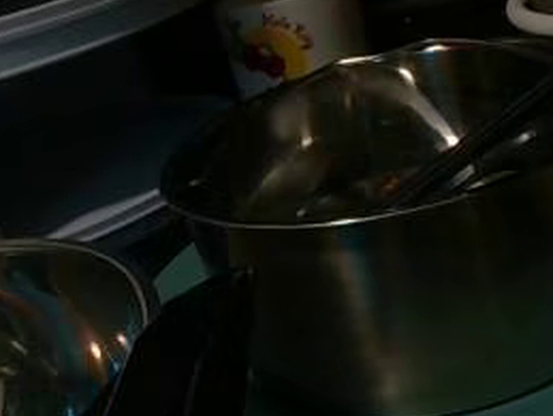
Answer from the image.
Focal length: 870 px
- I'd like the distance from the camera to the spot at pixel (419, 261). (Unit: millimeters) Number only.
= 211
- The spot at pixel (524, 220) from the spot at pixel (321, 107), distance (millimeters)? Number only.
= 131
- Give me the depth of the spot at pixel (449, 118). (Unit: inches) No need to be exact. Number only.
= 12
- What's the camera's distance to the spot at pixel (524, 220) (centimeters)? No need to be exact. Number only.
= 21
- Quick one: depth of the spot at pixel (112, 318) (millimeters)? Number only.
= 209
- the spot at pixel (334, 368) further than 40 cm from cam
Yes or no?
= No.
